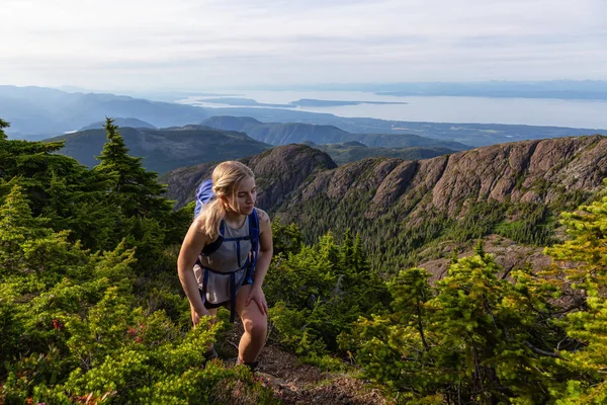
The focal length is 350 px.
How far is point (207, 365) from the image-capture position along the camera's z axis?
359cm

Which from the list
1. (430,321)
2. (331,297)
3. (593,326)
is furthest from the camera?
(331,297)

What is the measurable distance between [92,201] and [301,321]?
9438 mm

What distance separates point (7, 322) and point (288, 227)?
980 inches

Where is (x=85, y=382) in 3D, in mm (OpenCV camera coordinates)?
(-1914, 1576, 3076)

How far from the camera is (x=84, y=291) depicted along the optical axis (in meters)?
5.05

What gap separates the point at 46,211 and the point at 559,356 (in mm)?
13308

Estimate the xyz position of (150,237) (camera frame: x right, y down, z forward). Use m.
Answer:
(-5.93, 1.35, 13.55)

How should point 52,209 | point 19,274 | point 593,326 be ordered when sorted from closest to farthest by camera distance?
point 593,326 → point 19,274 → point 52,209

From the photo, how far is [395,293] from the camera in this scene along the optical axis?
4.43 m

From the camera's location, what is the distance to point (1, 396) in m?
2.78

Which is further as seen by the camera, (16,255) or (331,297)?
(331,297)

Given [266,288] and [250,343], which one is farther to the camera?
[266,288]

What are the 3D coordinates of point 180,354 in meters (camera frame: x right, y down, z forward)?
(-1.27, 1.57, 3.62)

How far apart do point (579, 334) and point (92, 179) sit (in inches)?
710

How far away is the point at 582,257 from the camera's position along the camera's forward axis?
4793mm

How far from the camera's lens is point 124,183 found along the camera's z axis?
20.1m

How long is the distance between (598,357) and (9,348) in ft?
20.4

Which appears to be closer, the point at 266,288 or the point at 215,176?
the point at 215,176

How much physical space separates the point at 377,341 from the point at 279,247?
20251 mm

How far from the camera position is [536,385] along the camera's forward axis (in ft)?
12.9

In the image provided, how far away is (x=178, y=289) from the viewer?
10.7m

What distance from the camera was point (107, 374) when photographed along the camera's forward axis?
121 inches
